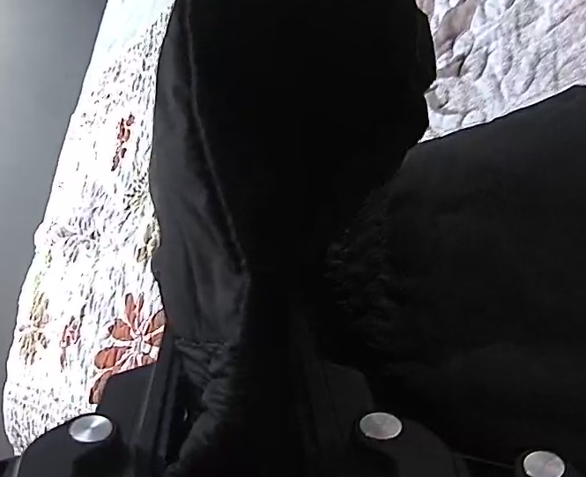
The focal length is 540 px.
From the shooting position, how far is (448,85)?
0.322 meters

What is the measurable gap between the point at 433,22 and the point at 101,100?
0.760 meters

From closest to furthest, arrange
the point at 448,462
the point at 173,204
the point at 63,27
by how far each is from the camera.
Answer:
the point at 448,462
the point at 173,204
the point at 63,27

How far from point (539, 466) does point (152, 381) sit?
2.61 inches

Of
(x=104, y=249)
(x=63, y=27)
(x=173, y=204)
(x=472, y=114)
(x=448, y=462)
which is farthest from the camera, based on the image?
(x=63, y=27)

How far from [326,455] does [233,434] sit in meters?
0.015

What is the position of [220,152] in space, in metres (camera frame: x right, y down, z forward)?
(-0.012, -0.014, 0.087)

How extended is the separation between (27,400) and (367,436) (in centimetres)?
88.1

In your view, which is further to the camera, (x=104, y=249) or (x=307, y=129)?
(x=104, y=249)

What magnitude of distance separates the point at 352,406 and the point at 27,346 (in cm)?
90.9

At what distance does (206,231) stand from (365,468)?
0.154ft

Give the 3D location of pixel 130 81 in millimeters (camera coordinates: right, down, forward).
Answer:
(-270, -262, 852)

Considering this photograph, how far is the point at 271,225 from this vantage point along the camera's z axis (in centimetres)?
8.9

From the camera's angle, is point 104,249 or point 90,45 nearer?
point 104,249

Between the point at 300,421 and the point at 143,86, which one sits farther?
the point at 143,86

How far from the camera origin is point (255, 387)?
8.4 cm

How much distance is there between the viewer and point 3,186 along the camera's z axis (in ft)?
4.908

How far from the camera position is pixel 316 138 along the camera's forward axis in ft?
0.298

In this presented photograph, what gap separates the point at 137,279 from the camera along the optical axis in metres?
0.597

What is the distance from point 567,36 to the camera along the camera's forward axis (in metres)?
0.252

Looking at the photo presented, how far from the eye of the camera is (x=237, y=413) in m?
0.082

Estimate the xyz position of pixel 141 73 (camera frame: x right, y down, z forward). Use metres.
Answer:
(-0.242, -0.264, 0.818)

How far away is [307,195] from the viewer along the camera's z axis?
92mm
